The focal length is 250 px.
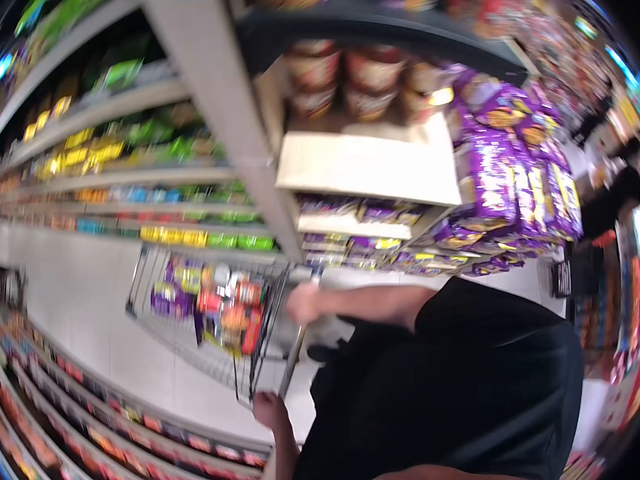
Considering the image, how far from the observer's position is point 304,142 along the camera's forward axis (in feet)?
1.829

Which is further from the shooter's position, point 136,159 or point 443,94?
point 136,159

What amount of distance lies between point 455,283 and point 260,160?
41.1cm

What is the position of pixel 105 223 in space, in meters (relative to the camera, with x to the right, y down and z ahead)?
(-1.453, -0.120, 1.206)

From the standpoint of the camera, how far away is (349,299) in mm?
546

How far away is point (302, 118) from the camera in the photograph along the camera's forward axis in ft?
1.830

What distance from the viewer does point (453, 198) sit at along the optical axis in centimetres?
53.6

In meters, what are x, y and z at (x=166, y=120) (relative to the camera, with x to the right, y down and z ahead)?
(-0.346, -0.276, 0.434)

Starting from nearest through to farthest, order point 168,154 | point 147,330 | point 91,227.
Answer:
point 168,154 < point 147,330 < point 91,227

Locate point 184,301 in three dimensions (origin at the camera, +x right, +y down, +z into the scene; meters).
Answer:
(-0.601, 0.279, 0.958)

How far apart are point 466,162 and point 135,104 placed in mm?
755

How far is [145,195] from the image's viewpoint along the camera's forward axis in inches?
32.28

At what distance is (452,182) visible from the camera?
539 mm

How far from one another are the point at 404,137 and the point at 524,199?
35.7 centimetres

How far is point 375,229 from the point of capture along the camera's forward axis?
857 mm

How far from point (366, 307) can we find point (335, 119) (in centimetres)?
45.7

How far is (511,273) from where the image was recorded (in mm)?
917

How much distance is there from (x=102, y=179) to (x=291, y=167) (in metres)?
0.778

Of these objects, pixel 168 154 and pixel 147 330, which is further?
pixel 147 330

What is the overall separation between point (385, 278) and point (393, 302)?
117.8 centimetres

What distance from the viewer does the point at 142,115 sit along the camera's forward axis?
14.89 inches

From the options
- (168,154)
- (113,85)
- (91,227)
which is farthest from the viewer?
(91,227)
